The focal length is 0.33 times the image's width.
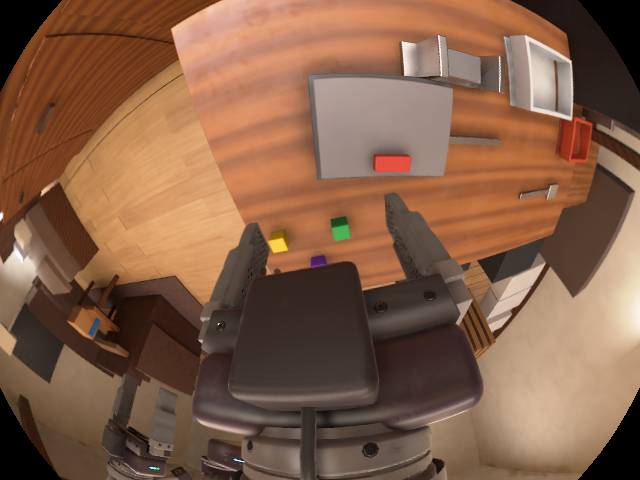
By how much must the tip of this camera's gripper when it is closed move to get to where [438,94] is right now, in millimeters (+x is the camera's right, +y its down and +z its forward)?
(121, -139, 2)

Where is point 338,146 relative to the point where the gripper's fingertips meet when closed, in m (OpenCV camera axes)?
(0.017, -0.082, 0.044)

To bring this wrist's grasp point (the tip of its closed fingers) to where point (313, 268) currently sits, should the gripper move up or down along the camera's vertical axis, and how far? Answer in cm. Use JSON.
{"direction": "down", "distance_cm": 2.0}

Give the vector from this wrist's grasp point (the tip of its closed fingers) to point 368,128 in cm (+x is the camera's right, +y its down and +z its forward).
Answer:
(4.7, -9.9, 3.1)

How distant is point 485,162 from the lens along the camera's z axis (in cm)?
26.2

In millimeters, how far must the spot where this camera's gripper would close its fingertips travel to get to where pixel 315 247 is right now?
209

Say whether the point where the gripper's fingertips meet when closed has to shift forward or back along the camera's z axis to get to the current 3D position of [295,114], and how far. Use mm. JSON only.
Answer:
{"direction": "forward", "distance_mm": 74}

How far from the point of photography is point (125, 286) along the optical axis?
164.4 centimetres

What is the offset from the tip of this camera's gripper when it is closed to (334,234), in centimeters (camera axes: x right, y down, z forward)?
(1.9, 0.4, 15.8)

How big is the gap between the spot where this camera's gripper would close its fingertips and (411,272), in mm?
75

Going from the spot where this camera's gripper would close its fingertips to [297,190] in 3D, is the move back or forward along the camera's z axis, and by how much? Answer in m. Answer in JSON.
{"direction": "forward", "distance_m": 0.140}

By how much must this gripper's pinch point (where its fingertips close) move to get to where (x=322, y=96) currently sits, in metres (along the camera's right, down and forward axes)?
(0.000, -0.123, 0.011)

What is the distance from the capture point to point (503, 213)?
32.3 cm

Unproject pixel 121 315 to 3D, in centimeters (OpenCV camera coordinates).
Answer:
(-223.1, 84.9, 153.1)

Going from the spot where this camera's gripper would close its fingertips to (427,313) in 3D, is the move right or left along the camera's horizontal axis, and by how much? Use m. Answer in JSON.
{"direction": "right", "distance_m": 0.032}

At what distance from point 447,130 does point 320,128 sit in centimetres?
14.2

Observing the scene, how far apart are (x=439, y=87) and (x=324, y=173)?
0.527 ft

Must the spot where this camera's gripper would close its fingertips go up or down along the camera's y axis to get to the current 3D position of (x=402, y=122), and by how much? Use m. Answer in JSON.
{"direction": "up", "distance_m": 0.108}

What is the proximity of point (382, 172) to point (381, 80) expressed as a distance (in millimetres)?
100

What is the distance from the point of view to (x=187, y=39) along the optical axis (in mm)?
146
